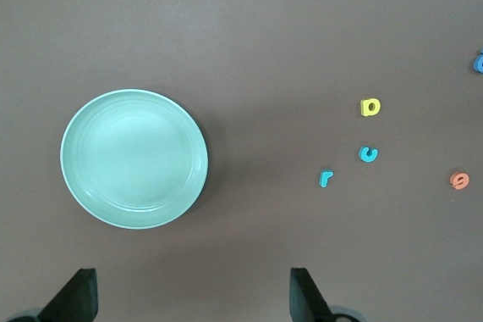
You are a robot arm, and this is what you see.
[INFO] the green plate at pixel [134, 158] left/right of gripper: left
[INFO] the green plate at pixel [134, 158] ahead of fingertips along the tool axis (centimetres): 30.2
